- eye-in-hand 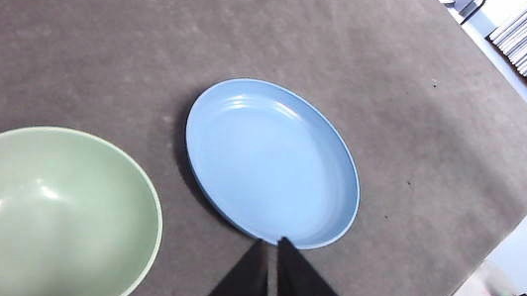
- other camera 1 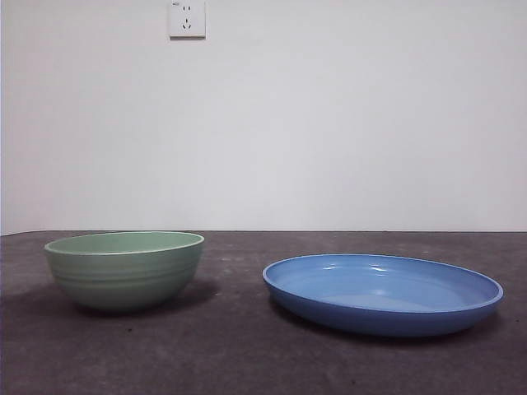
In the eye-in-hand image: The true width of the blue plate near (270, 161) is 19.7 centimetres.
